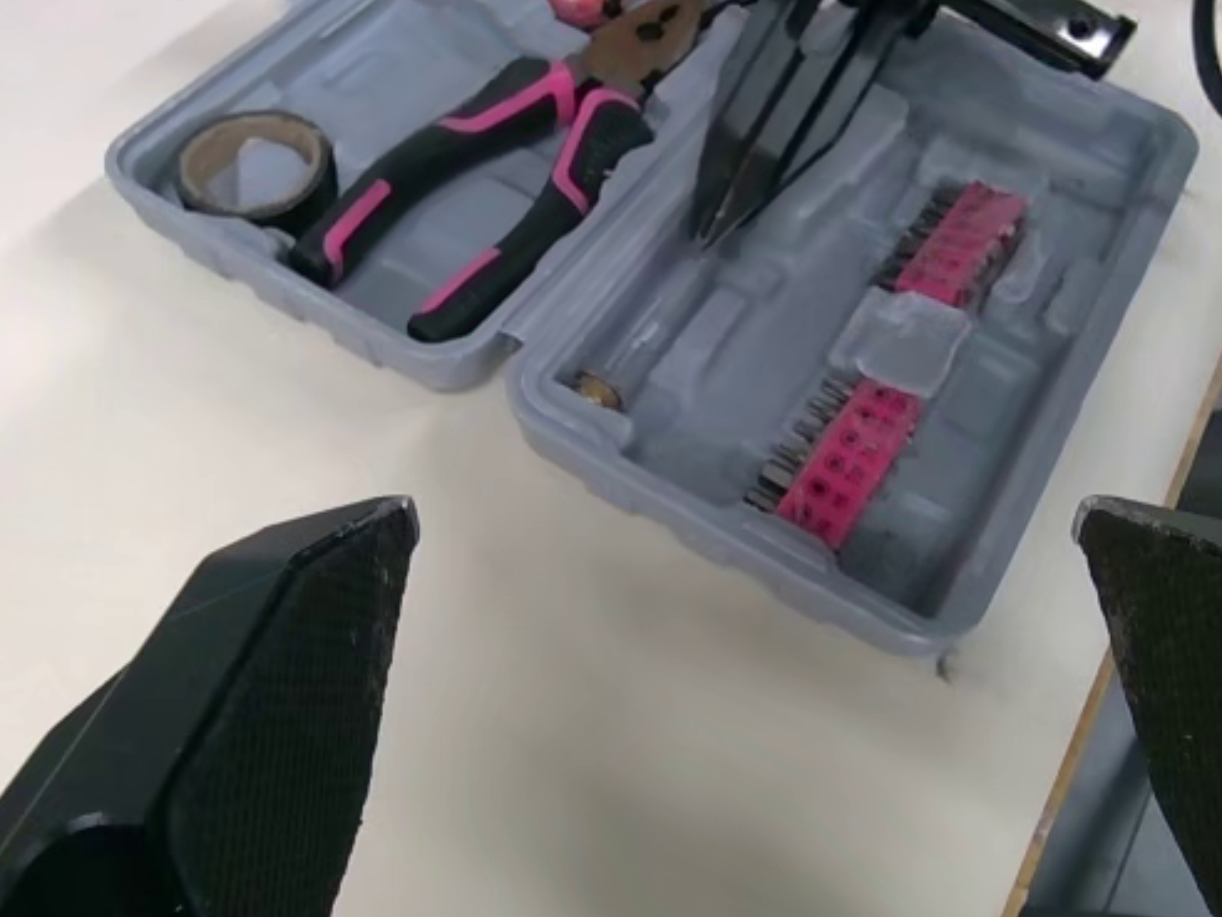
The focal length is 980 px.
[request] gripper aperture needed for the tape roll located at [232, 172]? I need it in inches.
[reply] 1.7 in.
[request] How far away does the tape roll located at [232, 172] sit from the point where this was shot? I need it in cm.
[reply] 26.8 cm.
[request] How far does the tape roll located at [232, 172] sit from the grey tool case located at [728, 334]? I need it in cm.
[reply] 14.4 cm.
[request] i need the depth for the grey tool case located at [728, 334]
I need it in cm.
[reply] 25.2 cm.
